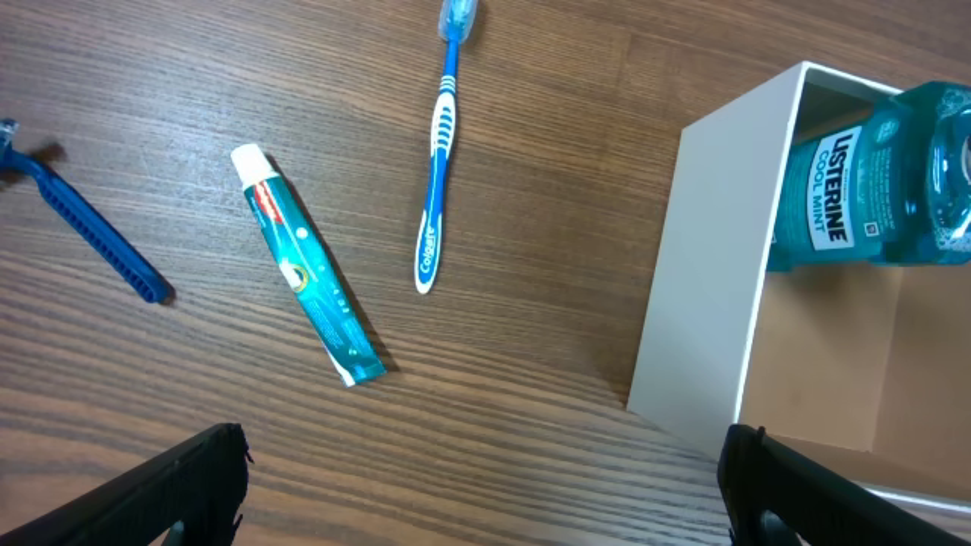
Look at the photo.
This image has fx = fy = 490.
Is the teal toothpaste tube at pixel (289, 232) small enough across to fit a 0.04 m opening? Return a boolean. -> True
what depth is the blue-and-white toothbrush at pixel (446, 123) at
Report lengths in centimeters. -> 28 cm
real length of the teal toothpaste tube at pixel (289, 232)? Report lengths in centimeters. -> 14 cm
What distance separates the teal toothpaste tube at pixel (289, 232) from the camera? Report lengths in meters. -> 0.26 m
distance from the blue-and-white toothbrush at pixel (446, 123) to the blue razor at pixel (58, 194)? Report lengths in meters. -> 0.21 m
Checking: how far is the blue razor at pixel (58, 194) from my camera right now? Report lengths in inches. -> 10 in
